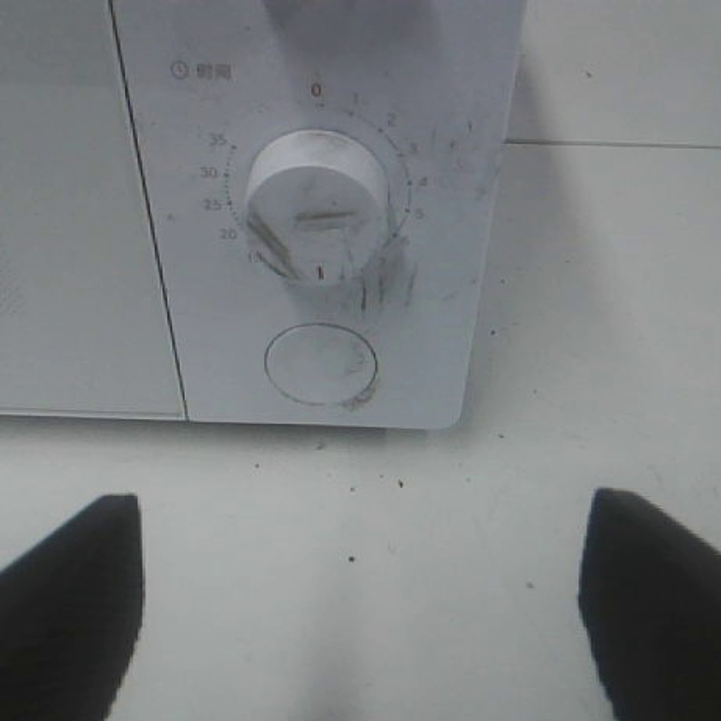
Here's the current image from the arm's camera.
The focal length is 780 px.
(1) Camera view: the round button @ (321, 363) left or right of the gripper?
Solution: left
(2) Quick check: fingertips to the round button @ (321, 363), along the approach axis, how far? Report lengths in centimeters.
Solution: 12.8 centimeters
